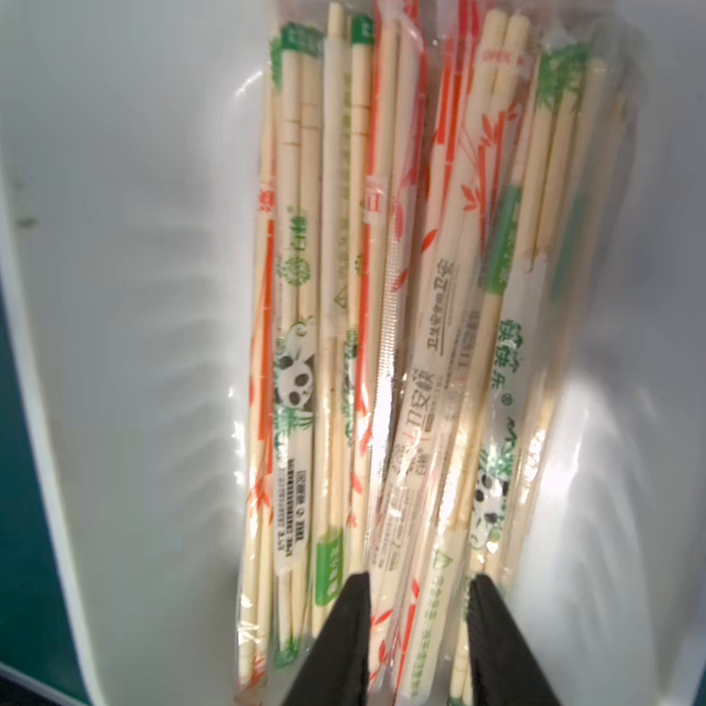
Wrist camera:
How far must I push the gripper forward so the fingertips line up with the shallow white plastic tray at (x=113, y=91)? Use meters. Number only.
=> 0.065
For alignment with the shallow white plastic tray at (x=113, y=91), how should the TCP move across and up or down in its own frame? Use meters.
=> left 0.077; up 0.098
